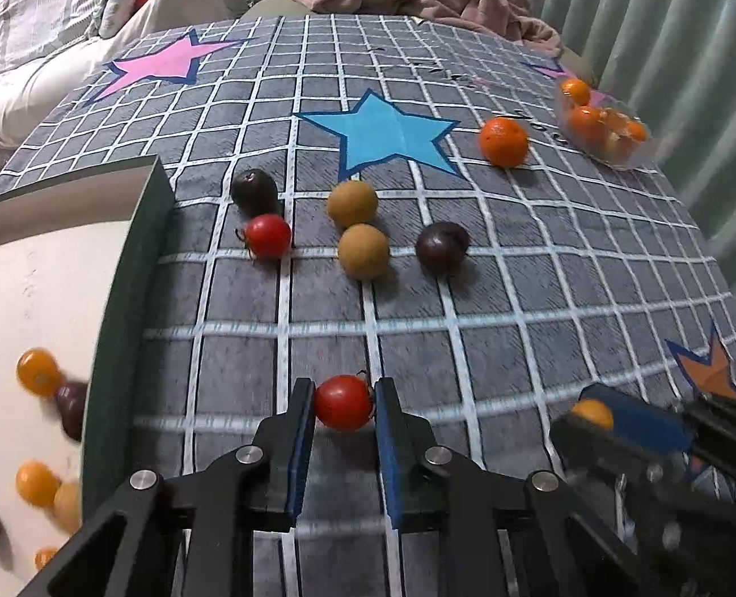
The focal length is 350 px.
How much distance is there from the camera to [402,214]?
0.198 m

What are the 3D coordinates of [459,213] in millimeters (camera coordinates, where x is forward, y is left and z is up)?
(202, -55, 51)

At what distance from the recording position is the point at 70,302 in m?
0.140

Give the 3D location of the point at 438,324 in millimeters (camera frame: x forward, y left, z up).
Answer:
(163, -33, -12)

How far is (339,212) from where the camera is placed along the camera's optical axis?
0.571 ft

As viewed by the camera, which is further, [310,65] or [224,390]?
[310,65]

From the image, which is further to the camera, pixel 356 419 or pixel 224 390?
pixel 224 390

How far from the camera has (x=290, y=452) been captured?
81mm

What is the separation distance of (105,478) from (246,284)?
0.110m

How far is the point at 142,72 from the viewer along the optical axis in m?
0.295

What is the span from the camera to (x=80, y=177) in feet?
0.499

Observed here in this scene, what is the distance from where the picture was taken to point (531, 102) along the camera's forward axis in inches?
12.68

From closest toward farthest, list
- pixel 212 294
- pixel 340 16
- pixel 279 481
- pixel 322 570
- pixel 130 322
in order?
1. pixel 279 481
2. pixel 322 570
3. pixel 130 322
4. pixel 212 294
5. pixel 340 16

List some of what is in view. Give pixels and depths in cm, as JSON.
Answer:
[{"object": "dark green box", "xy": [126, 274], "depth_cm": 12.7}, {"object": "red cherry tomato", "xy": [342, 403], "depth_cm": 11.1}, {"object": "mandarin", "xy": [503, 140], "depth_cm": 21.6}]

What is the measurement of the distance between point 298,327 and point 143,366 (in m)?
0.076

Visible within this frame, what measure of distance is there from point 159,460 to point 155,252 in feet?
0.351

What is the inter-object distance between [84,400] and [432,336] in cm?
15.4

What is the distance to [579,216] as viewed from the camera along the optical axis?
22.1cm
